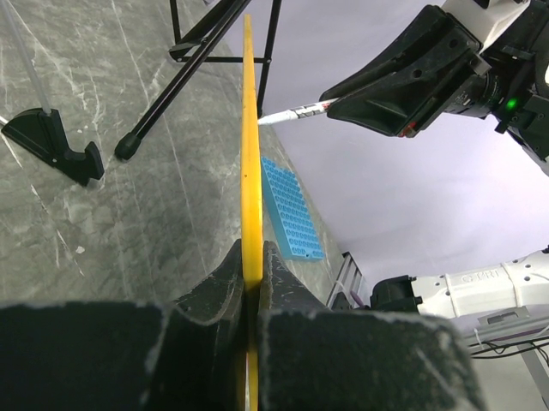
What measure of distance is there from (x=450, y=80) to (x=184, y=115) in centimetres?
34.7

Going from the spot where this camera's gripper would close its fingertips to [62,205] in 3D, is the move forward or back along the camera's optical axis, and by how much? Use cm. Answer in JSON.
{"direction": "forward", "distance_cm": 11.8}

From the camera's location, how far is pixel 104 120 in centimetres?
34.7

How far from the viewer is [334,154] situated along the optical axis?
2.628ft

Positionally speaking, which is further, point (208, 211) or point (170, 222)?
point (208, 211)

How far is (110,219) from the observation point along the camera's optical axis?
30.1 centimetres

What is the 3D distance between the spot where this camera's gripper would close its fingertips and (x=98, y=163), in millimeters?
199

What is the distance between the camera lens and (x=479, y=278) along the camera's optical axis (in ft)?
1.580

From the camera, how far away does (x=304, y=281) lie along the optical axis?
57.2 cm

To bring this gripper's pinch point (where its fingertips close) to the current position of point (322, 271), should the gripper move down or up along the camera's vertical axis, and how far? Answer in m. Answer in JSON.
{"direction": "down", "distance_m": 0.108}

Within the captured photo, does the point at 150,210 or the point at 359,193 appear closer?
the point at 150,210

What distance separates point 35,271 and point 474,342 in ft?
2.742

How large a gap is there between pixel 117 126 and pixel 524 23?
411 millimetres

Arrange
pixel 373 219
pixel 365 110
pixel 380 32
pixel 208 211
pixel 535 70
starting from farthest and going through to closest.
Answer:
pixel 373 219 → pixel 380 32 → pixel 208 211 → pixel 535 70 → pixel 365 110

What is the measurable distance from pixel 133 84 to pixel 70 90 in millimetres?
101

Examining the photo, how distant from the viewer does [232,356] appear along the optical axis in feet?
0.212

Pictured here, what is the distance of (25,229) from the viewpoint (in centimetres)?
23.6

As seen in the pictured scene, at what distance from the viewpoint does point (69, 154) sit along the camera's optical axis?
272mm

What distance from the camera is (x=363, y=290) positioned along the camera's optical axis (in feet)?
2.668

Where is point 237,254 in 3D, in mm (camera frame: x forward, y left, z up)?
(120, 13, -17)

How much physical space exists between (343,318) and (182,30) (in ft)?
2.275

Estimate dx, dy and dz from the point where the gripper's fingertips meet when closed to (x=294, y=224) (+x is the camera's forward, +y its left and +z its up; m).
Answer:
(0.448, -0.044, -0.012)

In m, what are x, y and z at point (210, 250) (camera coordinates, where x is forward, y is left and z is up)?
(0.401, 0.075, -0.051)

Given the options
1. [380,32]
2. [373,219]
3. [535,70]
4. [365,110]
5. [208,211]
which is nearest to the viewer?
[365,110]

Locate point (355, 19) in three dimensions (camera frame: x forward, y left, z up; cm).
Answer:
(71.6, -17.7, 40.6)

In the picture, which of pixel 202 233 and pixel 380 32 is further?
pixel 380 32

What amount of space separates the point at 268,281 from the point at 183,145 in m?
0.388
